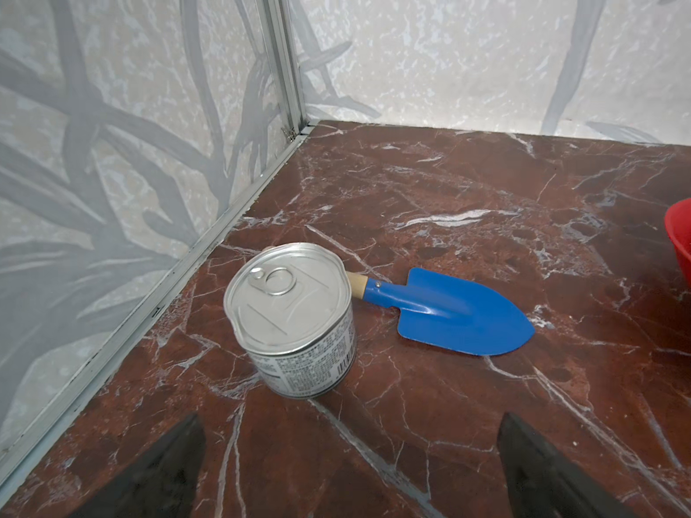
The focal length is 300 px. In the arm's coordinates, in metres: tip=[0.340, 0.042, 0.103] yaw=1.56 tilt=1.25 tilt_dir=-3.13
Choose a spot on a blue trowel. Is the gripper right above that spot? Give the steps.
Blue trowel: at (456, 314)
Going straight down, the gripper lands at: (362, 494)
Offset right in the image: about 0.074 m
Offset up in the image: about 0.099 m
Image right, in the arm's axes = (cos(yaw), sin(yaw)) = (cos(1.56), sin(1.56)) = (0.011, 1.000)
Image up, in the arm's axes = (-sin(yaw), cos(yaw)) = (-1.000, 0.011)
Move = offset right * image right + offset up * image up = 0.074 * (0.011, 1.000) + 0.099 * (-1.000, 0.011) = (-0.098, 0.075) m
New position = tip + move = (0.340, 0.042) + (-0.098, 0.075) = (0.242, 0.117) m
Distance to move = sqrt((-0.098)^2 + 0.075^2) = 0.123 m
Lined up (within 0.02 m)? 0.123 >= 0.02, so no
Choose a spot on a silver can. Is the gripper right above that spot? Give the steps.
Silver can: at (292, 319)
Going straight down, the gripper lands at: (362, 494)
Offset right in the image: about -0.035 m
Offset up in the image: about 0.067 m
Image right, in the arm's axes = (cos(yaw), sin(yaw)) = (cos(1.56), sin(1.56)) = (0.011, 1.000)
Image up, in the arm's axes = (-sin(yaw), cos(yaw)) = (-1.000, 0.011)
Move = offset right * image right + offset up * image up = -0.035 * (0.011, 1.000) + 0.067 * (-1.000, 0.011) = (-0.067, -0.034) m
New position = tip + move = (0.340, 0.042) + (-0.067, -0.034) = (0.273, 0.008) m
Distance to move = sqrt((-0.067)^2 + (-0.034)^2) = 0.075 m
Lined up (within 0.02 m)? 0.075 >= 0.02, so no
